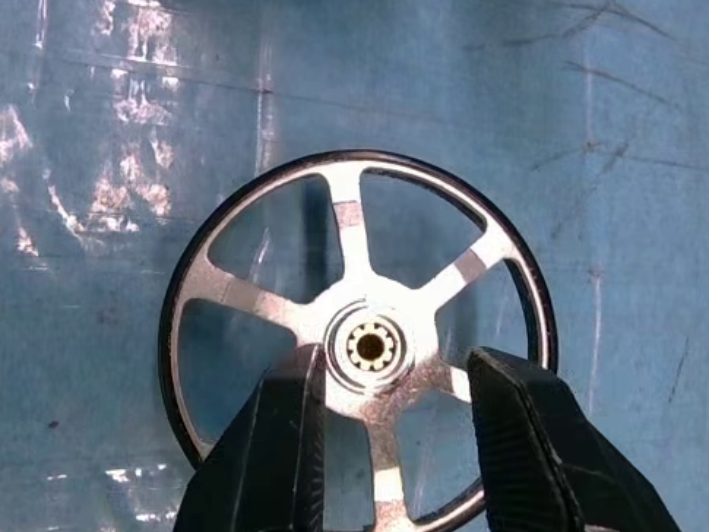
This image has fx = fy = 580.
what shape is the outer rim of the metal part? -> round, like a ring
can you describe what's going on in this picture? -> a silvery metal wheel with several spokes and a black rim is sitting on a scuffed blue surface. two dark gripper fingers reach in from the bottom edge, over the lower part of the wheel.
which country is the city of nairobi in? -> kenya
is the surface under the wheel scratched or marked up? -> yes, it's scuffed and scratched
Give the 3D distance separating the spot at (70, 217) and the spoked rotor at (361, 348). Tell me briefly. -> Around 64 mm.
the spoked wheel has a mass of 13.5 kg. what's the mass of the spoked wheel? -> 13.5 kg
